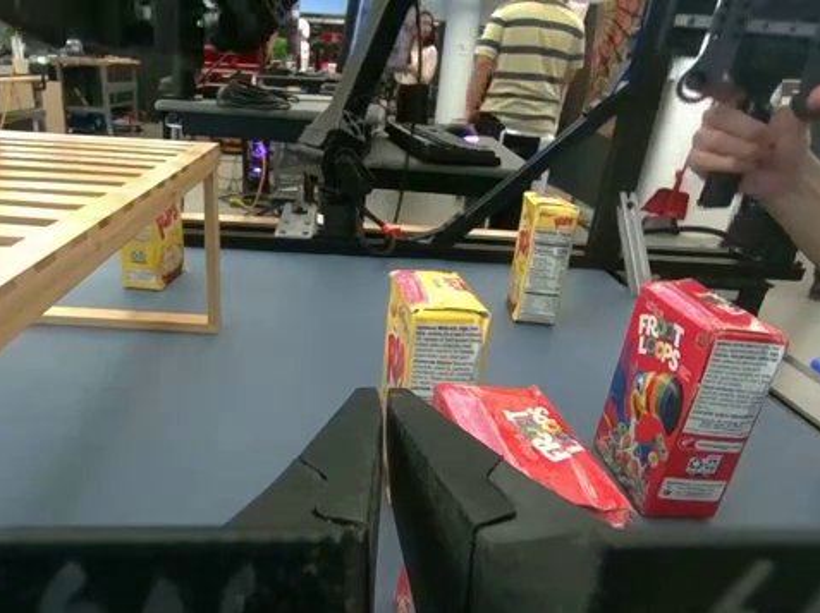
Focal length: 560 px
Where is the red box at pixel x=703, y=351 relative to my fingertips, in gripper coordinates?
The gripper should go 18.1 centimeters right, 6.0 centimeters down and 16.6 centimeters forward.
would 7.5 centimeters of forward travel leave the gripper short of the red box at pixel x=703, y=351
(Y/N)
Y
